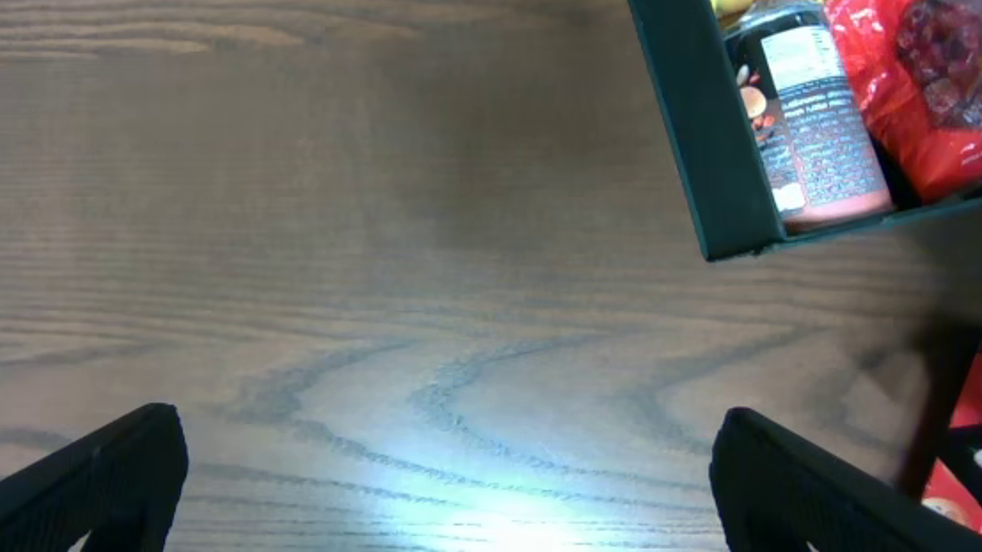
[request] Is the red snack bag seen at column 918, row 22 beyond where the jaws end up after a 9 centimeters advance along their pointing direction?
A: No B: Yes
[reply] B
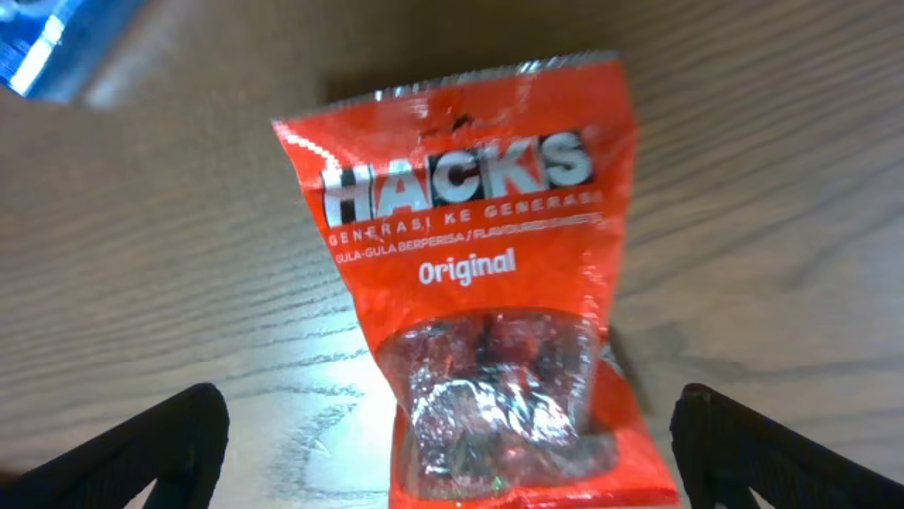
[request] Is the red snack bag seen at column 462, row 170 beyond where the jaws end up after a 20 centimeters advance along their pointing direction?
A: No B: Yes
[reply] A
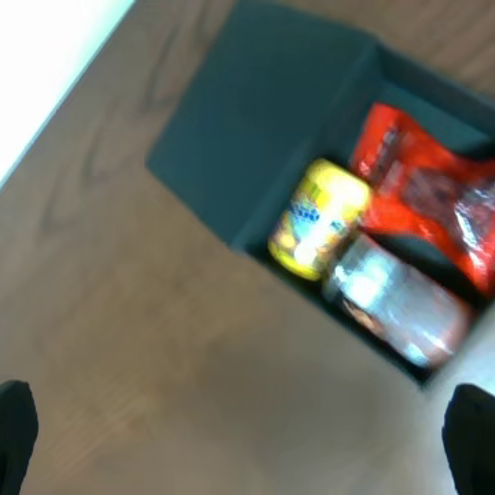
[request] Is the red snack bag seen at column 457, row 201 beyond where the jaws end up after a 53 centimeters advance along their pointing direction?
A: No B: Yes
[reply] A
